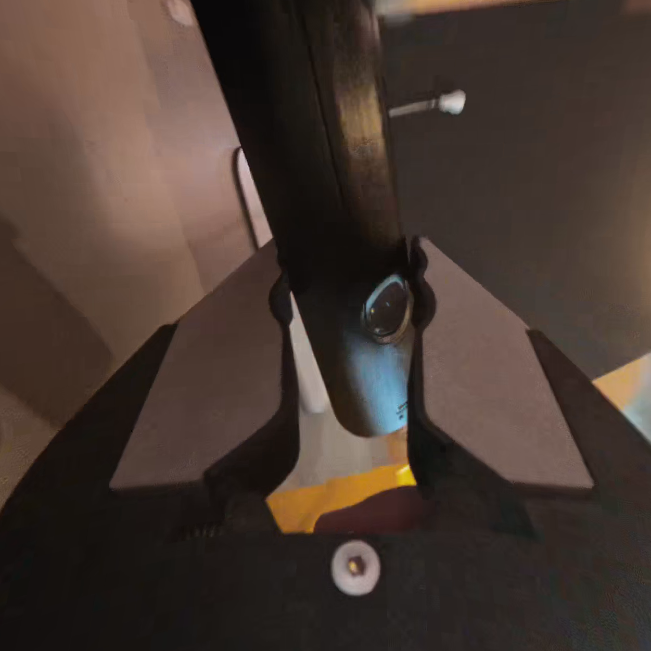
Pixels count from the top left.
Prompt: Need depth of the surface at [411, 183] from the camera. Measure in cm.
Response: That's 25.1 cm.

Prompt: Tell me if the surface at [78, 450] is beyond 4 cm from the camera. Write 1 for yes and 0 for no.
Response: 1

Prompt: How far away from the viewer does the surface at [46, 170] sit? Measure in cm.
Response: Depth: 16.3 cm.

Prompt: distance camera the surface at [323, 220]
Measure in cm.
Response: The camera is 10.0 cm from the surface at [323, 220].

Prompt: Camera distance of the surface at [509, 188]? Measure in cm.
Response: I'd estimate 27.1 cm.

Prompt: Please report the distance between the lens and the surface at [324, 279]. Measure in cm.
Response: Around 11.3 cm.

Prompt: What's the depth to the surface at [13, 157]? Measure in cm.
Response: Close to 15.1 cm.

